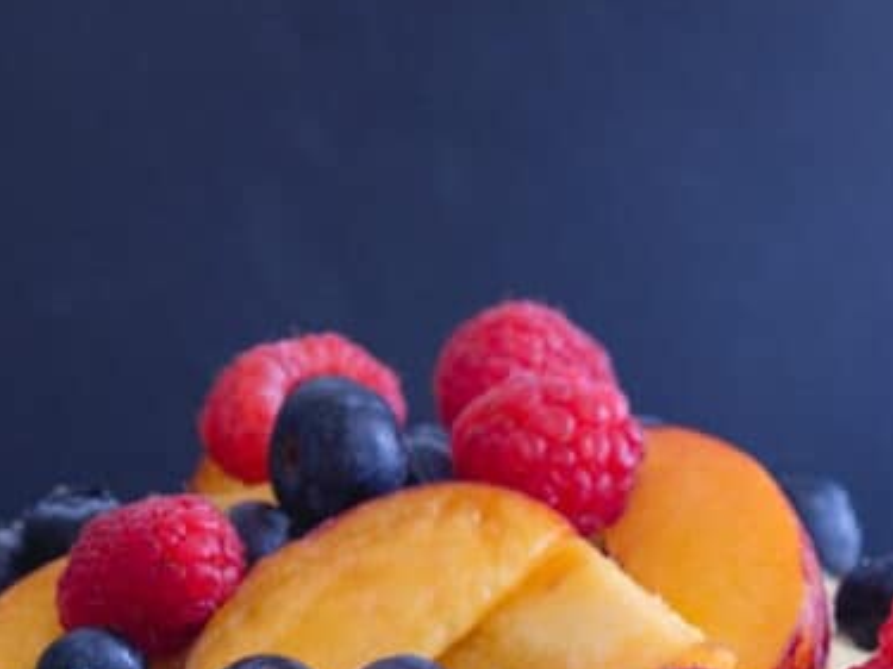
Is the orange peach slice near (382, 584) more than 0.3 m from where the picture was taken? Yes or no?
Yes
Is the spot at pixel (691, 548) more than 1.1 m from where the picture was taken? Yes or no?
No
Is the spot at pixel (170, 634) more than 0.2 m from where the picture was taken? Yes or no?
Yes
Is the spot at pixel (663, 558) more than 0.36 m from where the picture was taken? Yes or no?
Yes
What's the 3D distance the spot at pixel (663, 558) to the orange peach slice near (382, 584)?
0.037 m
